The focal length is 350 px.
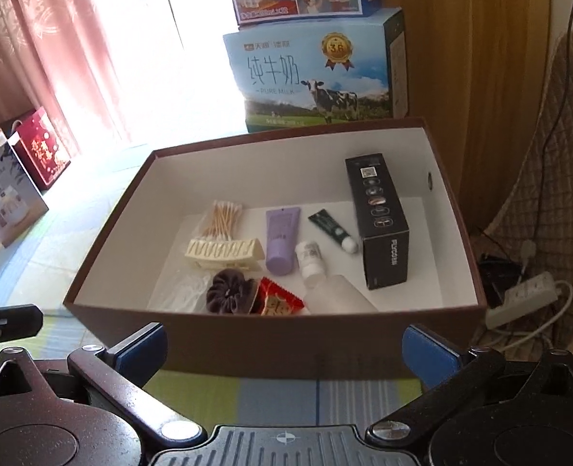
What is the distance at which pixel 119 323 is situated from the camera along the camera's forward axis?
280 millimetres

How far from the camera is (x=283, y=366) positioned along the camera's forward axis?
29.6 cm

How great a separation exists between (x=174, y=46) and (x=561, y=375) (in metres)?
1.858

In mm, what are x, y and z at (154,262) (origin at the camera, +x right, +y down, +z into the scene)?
(-169, 37, 439)

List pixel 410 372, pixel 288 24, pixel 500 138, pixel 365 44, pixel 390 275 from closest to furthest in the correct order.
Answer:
1. pixel 410 372
2. pixel 390 275
3. pixel 365 44
4. pixel 288 24
5. pixel 500 138

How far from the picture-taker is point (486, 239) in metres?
0.795

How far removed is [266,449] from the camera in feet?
0.171

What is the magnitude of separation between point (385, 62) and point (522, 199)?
19.59 inches

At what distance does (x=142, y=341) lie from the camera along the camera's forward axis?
10.4 centimetres

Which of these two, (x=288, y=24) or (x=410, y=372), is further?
(x=288, y=24)

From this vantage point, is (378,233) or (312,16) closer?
(378,233)

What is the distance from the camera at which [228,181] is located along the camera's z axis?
472 mm

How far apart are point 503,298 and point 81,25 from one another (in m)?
1.808

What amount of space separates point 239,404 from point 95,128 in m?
1.757

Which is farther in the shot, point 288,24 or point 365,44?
point 288,24

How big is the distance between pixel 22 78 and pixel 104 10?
1.878 ft

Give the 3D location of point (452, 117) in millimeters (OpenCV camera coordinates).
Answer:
(368, -257, 713)

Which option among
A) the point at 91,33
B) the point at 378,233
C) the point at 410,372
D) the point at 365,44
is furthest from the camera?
the point at 91,33

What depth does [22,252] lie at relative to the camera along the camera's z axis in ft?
1.854

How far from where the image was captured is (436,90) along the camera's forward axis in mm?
672

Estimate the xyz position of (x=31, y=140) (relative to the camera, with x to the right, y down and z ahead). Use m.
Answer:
(-0.570, -0.211, 0.640)

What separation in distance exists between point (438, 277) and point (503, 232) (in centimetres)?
56.3

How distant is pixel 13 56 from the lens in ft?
4.047
